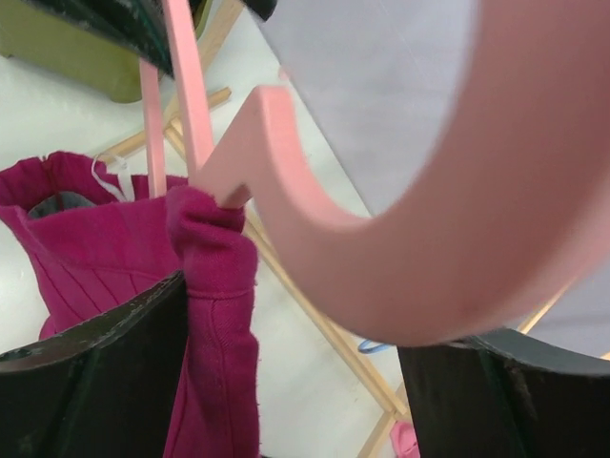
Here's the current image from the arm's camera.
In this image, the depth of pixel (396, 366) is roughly 0.740 m.
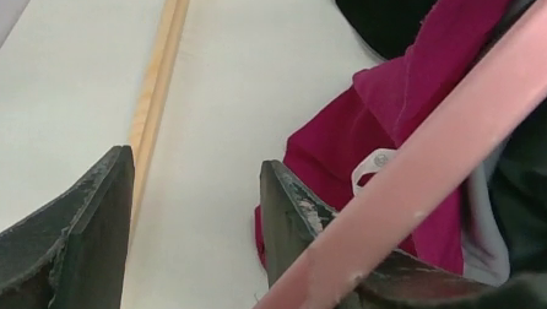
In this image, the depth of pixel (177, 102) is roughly 0.559 m.
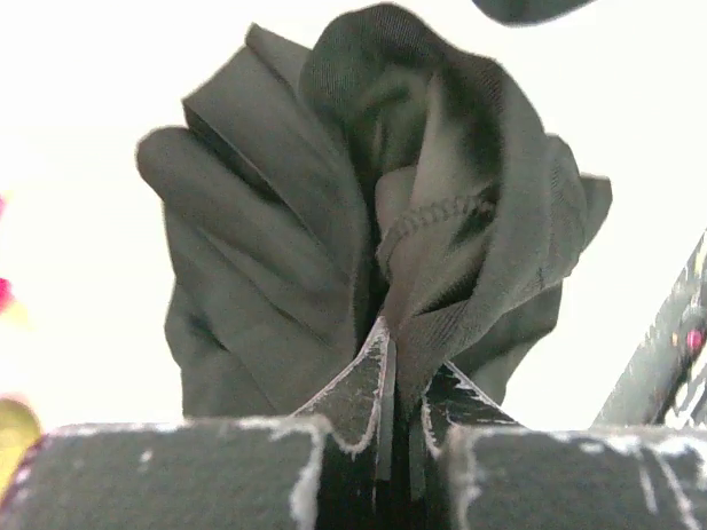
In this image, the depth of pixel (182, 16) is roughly 0.476 m.
